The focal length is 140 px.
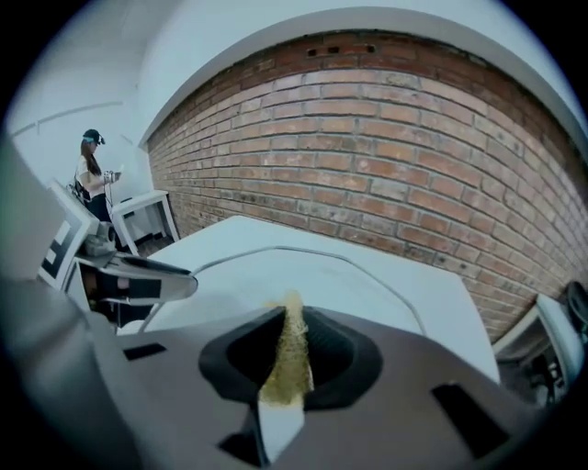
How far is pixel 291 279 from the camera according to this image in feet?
0.864

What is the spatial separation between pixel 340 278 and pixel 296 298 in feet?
0.589

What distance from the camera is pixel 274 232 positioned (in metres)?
0.425

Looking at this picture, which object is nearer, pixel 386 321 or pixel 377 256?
pixel 386 321

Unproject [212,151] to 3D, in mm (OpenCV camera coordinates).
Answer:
(-446, -463, 613)

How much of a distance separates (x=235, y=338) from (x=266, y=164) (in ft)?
1.892

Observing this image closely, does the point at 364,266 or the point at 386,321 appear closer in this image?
the point at 386,321

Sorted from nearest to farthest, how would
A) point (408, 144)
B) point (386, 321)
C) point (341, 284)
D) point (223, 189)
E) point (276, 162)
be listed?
point (386, 321) < point (341, 284) < point (408, 144) < point (276, 162) < point (223, 189)

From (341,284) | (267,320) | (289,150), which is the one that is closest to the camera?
(267,320)

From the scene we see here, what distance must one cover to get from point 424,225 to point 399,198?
0.402ft

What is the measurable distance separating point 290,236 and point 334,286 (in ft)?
0.675

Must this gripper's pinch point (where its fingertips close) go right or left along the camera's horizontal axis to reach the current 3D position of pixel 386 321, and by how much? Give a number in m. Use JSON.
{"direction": "right", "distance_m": 0.155}

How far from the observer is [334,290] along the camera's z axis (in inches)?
9.51

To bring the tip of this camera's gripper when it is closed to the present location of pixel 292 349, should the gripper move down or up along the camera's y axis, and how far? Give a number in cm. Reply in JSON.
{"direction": "down", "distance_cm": 2.9}

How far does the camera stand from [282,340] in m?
0.091

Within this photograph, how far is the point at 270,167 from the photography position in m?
0.511

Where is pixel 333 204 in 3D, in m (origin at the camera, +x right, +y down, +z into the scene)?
(0.134, -0.116, 0.463)

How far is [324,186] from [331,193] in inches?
1.23

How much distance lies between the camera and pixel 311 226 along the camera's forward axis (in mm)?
537

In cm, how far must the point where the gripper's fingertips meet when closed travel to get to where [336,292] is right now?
16.2

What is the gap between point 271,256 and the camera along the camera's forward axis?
324 mm

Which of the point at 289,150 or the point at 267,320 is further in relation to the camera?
the point at 289,150

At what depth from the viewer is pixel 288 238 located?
1.306ft

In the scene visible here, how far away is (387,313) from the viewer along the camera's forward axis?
194mm

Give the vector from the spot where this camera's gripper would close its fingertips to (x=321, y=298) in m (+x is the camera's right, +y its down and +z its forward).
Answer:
(0.051, 0.053, 0.119)

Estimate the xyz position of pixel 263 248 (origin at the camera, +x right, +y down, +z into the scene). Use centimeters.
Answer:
(-8.3, 2.8, 35.1)

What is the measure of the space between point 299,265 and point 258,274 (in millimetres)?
88
